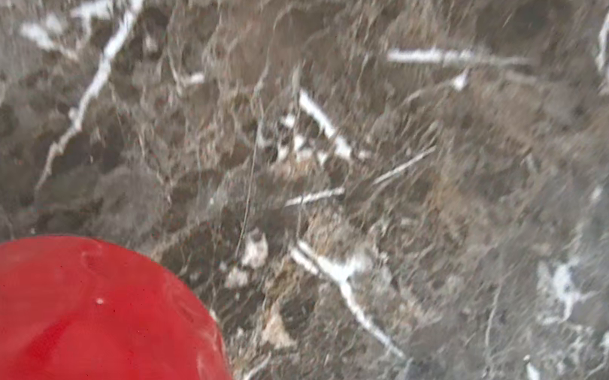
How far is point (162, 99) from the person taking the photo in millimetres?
236

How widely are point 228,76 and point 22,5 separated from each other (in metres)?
0.10

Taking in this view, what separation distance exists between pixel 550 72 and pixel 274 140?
168 millimetres

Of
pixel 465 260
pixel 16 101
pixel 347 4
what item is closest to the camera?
pixel 16 101

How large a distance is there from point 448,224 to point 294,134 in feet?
0.29

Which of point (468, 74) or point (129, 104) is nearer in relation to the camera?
point (129, 104)

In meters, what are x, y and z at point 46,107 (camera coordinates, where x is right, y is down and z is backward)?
(-0.116, -0.034, -0.218)

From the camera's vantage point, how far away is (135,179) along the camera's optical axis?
221mm

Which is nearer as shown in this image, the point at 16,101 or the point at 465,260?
the point at 16,101

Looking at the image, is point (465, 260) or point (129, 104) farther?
point (465, 260)

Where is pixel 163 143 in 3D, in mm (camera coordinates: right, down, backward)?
(-66, -19, -230)

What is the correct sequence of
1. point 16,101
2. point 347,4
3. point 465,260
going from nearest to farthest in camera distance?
1. point 16,101
2. point 465,260
3. point 347,4

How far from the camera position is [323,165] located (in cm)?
25.2

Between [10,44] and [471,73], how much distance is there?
9.15 inches

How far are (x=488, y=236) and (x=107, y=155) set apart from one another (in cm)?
18.9

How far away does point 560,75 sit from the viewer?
1.028 ft

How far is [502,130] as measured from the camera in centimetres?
29.0

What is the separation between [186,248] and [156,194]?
0.03 meters

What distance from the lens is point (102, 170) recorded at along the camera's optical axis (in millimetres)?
218

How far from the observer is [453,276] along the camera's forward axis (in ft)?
0.84

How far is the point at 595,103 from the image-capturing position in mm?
315

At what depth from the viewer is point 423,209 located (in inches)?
10.28

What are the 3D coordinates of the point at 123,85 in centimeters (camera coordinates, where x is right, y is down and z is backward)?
(-8.5, -4.4, -23.2)
